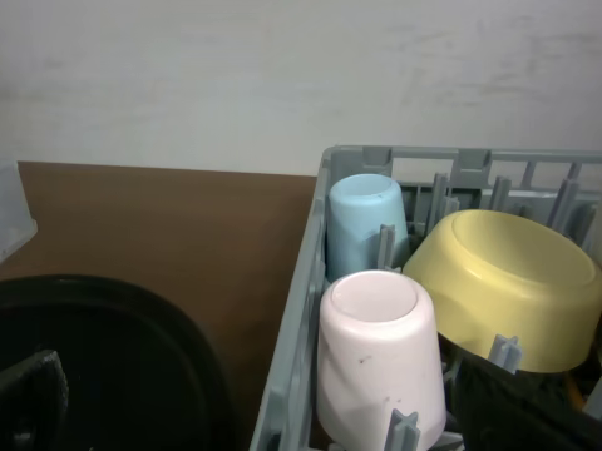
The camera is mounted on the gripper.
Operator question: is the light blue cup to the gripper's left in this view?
no
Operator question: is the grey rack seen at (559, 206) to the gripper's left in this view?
no
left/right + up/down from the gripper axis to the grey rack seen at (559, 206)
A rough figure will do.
It's 28 centimetres to the right and 7 centimetres down.
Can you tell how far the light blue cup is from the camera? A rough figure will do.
The depth is 32 centimetres.
